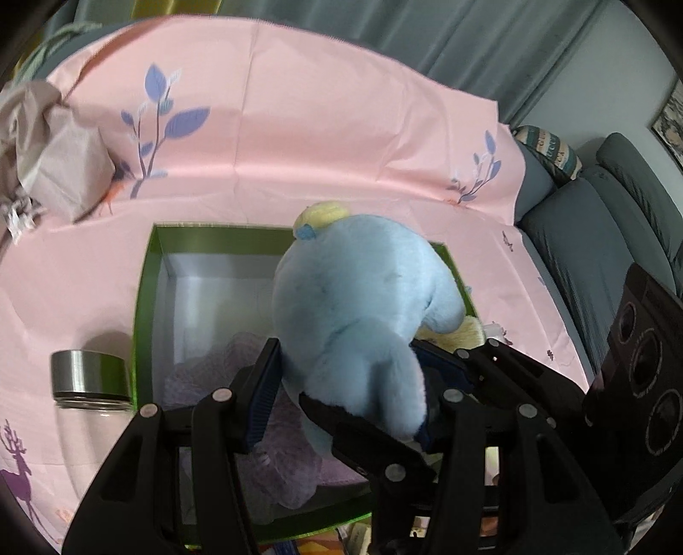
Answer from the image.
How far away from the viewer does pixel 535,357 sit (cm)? 34.5 cm
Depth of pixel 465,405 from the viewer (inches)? 2.7 in
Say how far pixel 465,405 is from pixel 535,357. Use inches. 16.3 in
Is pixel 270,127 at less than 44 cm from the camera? yes
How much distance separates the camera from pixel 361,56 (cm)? 28.6 cm
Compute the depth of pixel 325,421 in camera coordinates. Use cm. 8.6 cm
